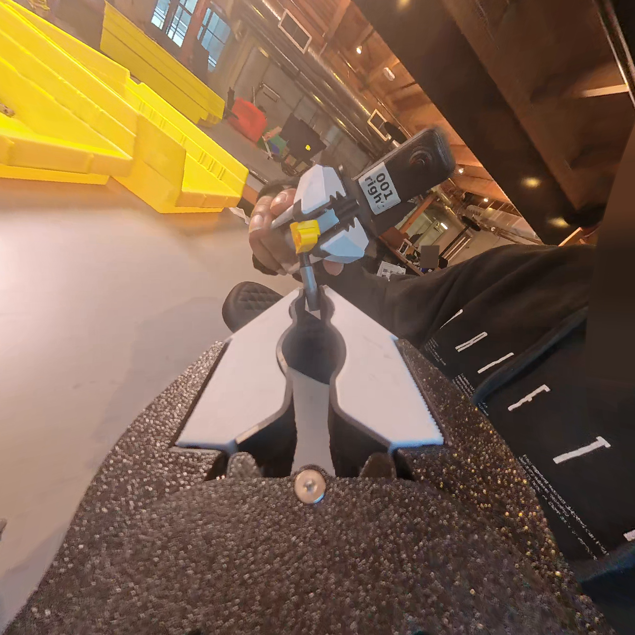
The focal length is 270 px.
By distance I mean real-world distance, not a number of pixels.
Question: Kindly provide the distance between the point at (300, 298) and the point at (421, 373).
Answer: Estimated: 62 millimetres.

Question: how far the point at (468, 575) from the point at (518, 77)
Answer: About 4703 millimetres.

Question: From the camera, how far is the point at (300, 298)?
Answer: I'd say 123 millimetres.

Question: Estimate the camera's range to the point at (421, 373).
Answer: I'd estimate 83 millimetres.

